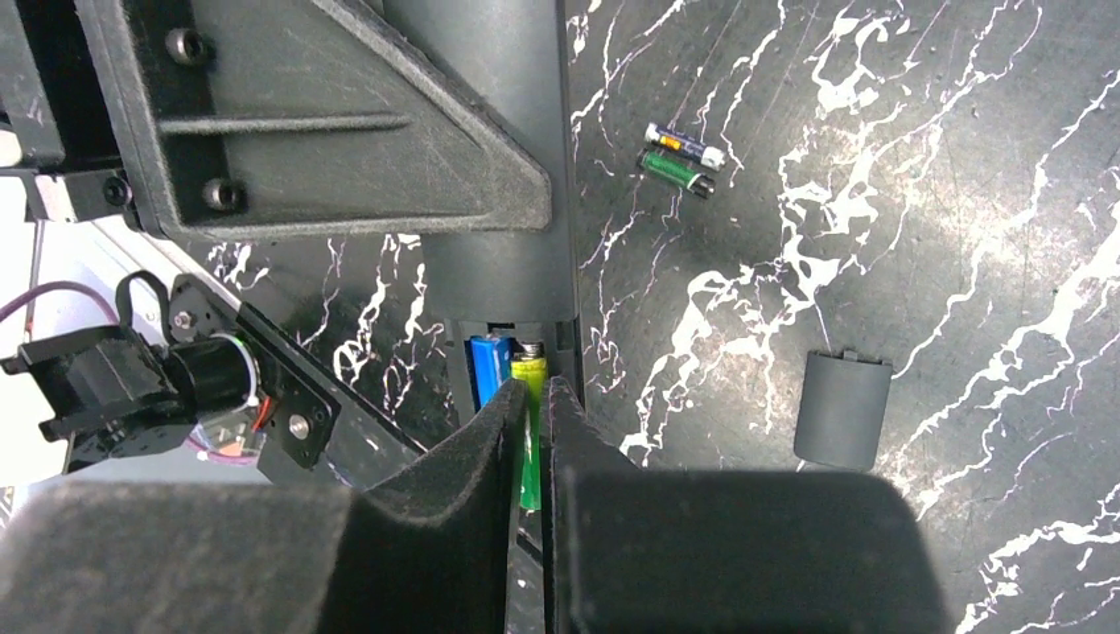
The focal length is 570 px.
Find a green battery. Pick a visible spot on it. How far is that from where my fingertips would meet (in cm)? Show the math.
Where the fingertips would meet: pixel (530, 390), depth ≈ 14.9 cm
Green battery: pixel (670, 171), depth ≈ 29.3 cm
Ahead = object depth - fingertip depth = 29.3 - 14.9 = 14.4 cm
Right of the fingertips ≈ 6.4 cm
Down from the fingertips ≈ -9.5 cm
Total distance = √(ahead² + right² + down²) = √(14.4² + 6.4² + (-9.5)²) = 18.4 cm
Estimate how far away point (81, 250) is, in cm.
55.4
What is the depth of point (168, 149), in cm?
11.3
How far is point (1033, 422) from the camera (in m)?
0.254
